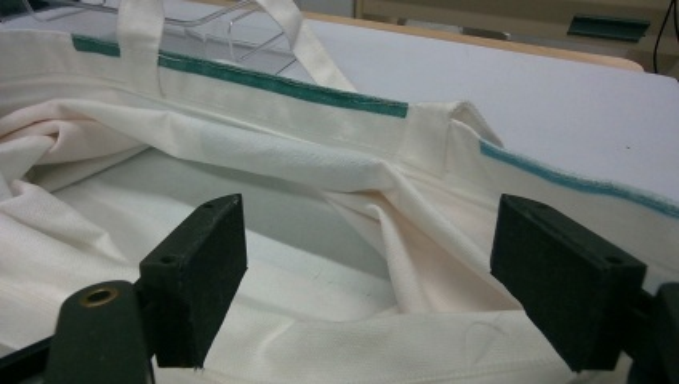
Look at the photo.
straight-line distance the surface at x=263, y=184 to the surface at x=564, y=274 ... 18.1 cm
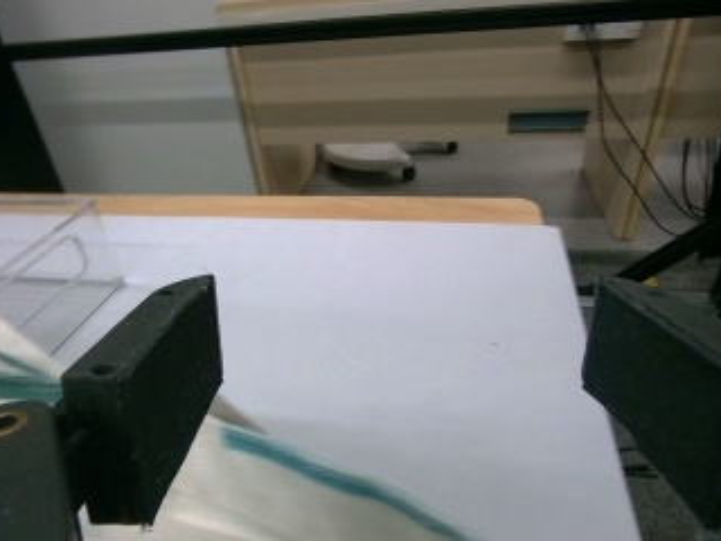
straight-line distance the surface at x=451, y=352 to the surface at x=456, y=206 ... 24.5 cm
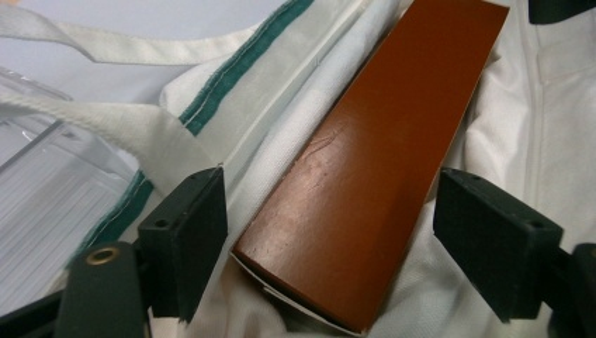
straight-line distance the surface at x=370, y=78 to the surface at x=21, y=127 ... 22.6 cm
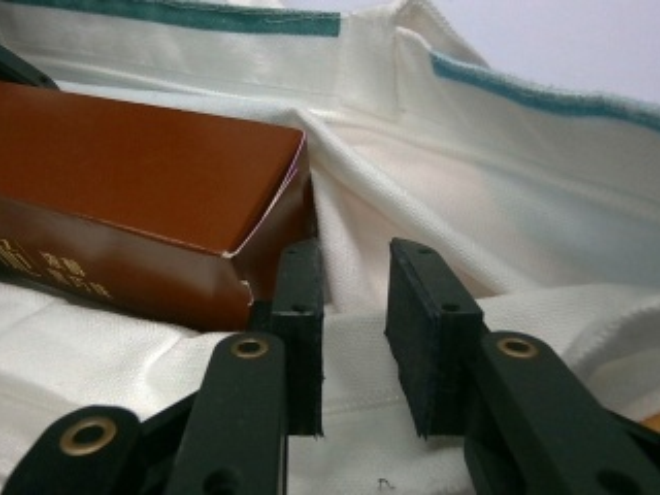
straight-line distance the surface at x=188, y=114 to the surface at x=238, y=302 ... 5.8 cm
